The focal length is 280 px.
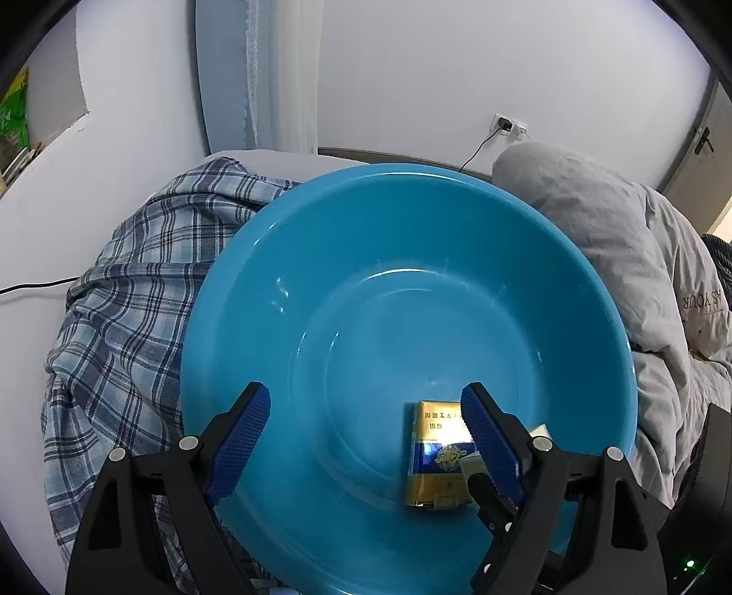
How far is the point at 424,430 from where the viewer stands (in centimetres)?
19.7

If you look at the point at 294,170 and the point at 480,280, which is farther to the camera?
the point at 294,170

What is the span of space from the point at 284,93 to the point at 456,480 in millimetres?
721

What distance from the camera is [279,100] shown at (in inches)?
19.16

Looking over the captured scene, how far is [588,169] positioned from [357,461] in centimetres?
43.6

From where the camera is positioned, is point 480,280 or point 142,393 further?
point 480,280

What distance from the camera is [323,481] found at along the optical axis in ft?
0.578

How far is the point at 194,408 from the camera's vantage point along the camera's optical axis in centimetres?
11.9

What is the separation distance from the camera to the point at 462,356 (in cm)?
25.2

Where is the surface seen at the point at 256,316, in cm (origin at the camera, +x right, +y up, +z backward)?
(-7.3, -0.5, -17.8)

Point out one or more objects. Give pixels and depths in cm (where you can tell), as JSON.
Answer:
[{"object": "grey crumpled quilt", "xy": [618, 238]}, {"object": "basin", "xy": [320, 274], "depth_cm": 23.2}]

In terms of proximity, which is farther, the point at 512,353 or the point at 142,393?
the point at 512,353

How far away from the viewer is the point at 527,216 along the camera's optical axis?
0.230 m

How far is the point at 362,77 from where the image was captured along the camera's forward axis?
2.777 ft

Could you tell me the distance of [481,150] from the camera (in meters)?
1.081

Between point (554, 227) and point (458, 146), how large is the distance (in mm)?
1109

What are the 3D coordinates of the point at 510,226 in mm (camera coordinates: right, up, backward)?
(142, 80, -242)

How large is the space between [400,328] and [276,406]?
132 millimetres
